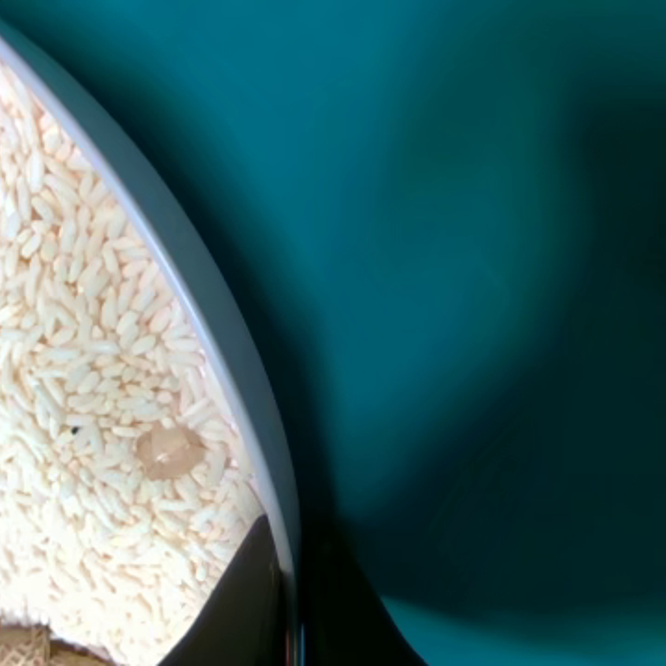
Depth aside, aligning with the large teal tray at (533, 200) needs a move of 3 centimeters to the right and 6 centimeters up.
